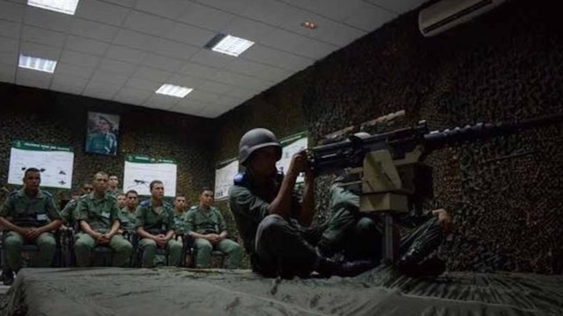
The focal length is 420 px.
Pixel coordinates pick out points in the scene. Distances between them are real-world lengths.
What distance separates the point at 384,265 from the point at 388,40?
3183mm

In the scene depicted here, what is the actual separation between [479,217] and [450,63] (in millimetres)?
1426

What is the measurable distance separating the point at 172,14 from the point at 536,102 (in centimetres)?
353

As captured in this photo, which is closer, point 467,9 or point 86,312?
point 86,312

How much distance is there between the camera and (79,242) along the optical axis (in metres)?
4.32

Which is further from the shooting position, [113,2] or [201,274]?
[113,2]

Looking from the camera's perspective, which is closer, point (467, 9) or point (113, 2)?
point (467, 9)

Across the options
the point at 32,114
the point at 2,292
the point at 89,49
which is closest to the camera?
the point at 2,292

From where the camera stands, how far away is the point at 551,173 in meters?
2.95

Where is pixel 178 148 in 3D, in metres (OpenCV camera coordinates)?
(-1.93, -0.19, 7.91)

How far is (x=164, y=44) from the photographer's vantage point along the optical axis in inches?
203

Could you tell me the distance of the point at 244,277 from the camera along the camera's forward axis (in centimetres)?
215

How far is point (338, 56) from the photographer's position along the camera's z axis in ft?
17.2

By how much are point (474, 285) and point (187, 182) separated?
666 centimetres

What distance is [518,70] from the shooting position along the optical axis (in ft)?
10.7

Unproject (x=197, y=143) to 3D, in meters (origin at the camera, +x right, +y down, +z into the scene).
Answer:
(-1.62, -0.28, 8.12)

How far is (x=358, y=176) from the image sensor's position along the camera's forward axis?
232 cm

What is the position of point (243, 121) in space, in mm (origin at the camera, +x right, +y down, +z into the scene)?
(-666, -638, 7316)

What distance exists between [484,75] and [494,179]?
89cm

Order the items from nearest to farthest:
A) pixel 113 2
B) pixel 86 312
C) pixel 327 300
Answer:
pixel 86 312, pixel 327 300, pixel 113 2

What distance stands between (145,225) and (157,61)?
217cm

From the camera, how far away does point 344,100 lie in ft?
16.5

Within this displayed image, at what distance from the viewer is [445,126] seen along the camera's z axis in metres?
3.81
